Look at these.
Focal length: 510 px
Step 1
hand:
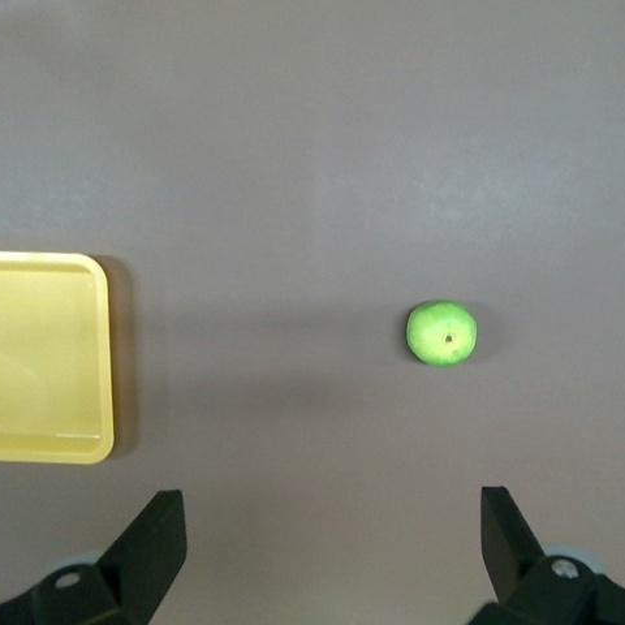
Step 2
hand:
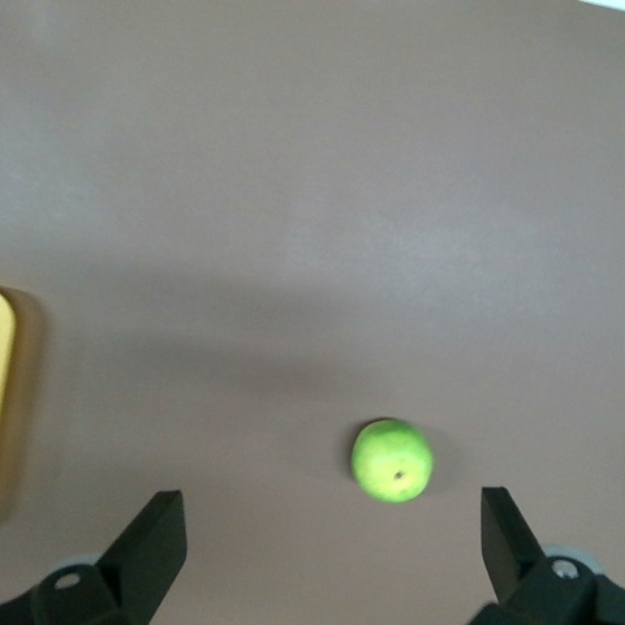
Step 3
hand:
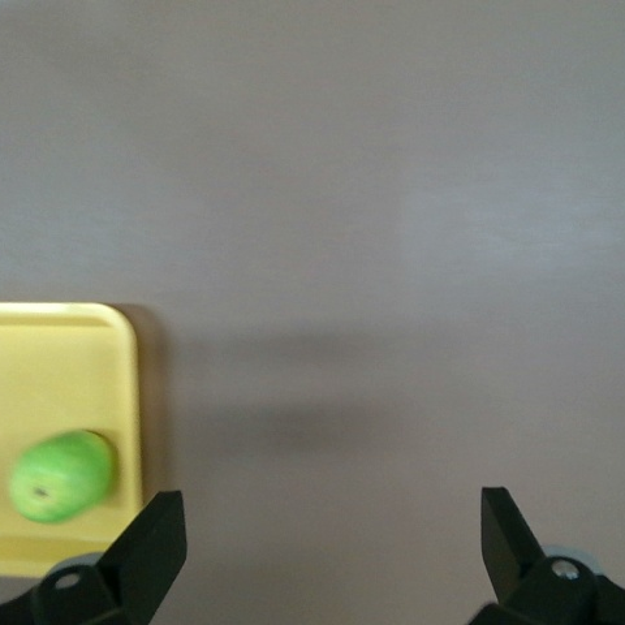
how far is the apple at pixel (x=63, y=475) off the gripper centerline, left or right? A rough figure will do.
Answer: Left 24cm
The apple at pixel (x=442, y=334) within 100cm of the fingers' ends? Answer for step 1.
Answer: Yes
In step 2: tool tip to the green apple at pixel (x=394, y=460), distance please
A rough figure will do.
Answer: ~32cm
